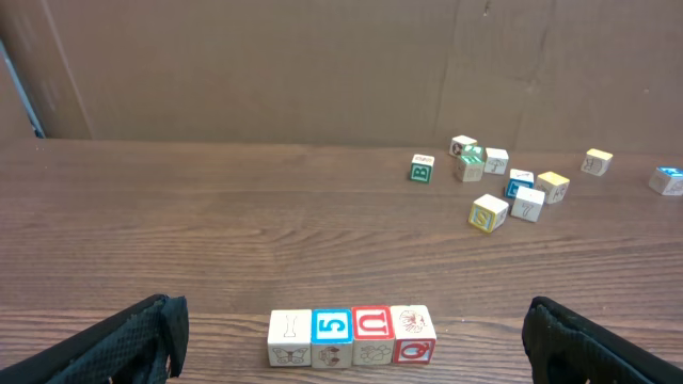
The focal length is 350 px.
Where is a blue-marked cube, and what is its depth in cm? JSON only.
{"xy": [333, 324], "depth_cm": 25.5}
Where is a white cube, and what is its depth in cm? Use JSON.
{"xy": [529, 198], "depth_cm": 42.0}
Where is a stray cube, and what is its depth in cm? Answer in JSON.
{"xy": [413, 326], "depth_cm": 25.5}
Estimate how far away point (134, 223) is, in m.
0.404
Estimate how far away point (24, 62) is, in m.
0.580
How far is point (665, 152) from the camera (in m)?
0.630
